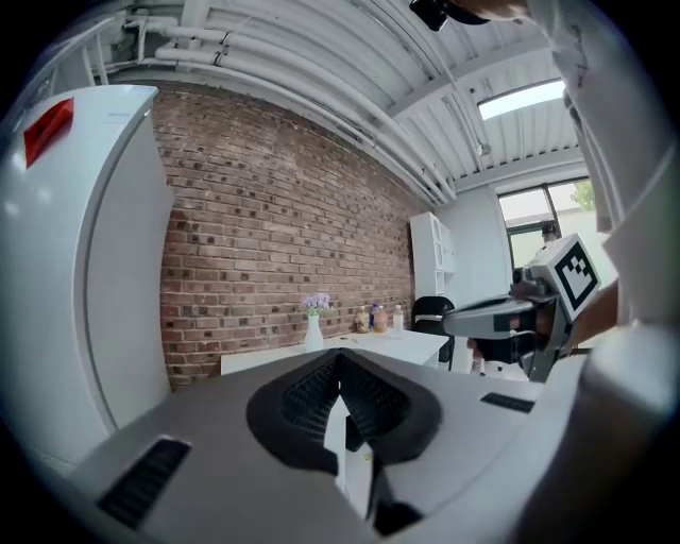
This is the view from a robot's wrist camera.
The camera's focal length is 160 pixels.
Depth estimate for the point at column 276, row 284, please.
87.9 centimetres
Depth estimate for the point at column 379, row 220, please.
153.9 centimetres
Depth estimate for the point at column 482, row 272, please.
205.4 centimetres
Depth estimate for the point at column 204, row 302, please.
63.8 centimetres
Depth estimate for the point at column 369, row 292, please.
134.3 centimetres
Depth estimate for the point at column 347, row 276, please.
121.2 centimetres
